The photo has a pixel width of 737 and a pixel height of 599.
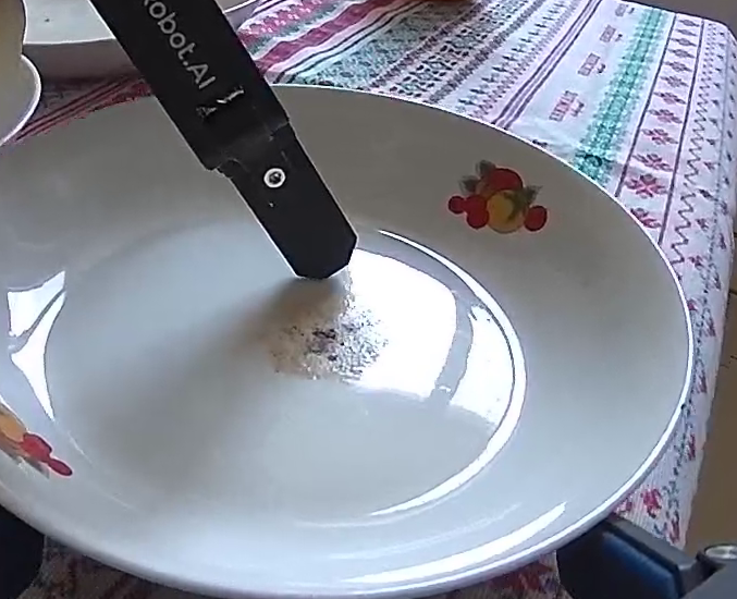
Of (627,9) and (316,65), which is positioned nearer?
(316,65)

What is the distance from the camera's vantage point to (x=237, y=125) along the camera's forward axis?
0.514 ft

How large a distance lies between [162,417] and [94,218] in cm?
6.7

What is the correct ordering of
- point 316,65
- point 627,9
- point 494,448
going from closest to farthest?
point 494,448
point 316,65
point 627,9

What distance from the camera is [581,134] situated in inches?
13.93

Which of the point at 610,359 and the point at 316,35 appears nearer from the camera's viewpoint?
the point at 610,359

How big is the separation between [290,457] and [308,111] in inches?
4.41

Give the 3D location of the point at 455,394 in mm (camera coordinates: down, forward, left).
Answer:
(19, 164, -18)

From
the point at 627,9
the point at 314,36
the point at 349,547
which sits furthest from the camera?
the point at 627,9

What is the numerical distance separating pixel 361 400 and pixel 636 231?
0.08 m

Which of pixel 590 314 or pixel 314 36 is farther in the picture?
pixel 314 36

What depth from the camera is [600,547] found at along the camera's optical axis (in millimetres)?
115

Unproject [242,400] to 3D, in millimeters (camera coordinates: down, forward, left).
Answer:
(20, 160, 25)

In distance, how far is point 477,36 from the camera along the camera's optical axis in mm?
444

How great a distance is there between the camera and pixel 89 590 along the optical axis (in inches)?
5.93

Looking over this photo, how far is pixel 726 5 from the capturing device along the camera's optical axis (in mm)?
1005

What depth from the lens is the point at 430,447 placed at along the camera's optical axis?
6.02 inches

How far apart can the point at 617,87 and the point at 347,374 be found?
0.30 metres

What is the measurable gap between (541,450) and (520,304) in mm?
50

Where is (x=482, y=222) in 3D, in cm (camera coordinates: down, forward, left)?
(-2.0, 20.7, -2.9)

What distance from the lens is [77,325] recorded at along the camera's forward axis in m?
0.17

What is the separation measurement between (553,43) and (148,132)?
0.31m

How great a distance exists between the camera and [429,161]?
21.9 centimetres
